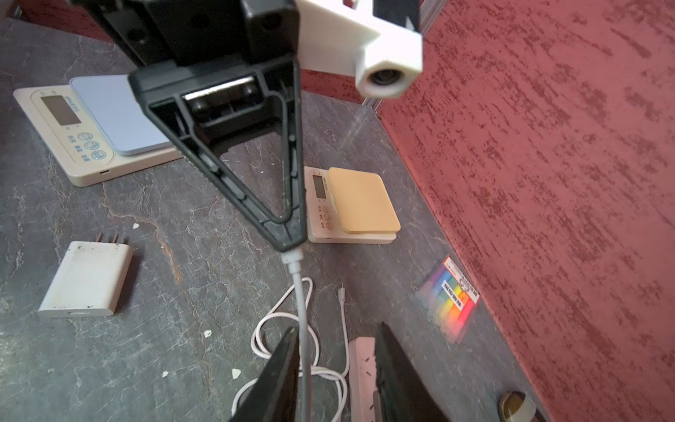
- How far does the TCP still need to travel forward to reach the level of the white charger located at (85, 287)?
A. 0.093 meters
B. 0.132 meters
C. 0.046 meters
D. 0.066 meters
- A.
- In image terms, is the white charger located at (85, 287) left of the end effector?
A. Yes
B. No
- A.
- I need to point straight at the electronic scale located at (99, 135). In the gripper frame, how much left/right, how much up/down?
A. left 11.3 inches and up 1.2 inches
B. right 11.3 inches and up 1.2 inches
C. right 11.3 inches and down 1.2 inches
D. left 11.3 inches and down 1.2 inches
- A.
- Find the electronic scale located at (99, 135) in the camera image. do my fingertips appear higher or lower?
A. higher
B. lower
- B.
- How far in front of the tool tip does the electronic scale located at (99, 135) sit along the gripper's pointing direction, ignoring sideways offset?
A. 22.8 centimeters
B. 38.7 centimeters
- A.
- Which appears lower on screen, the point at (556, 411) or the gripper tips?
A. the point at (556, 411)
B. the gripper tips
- A.
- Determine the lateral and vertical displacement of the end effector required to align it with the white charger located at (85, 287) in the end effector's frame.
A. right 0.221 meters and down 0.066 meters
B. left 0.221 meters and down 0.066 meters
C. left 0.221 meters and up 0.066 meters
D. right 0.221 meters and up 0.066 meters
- B.
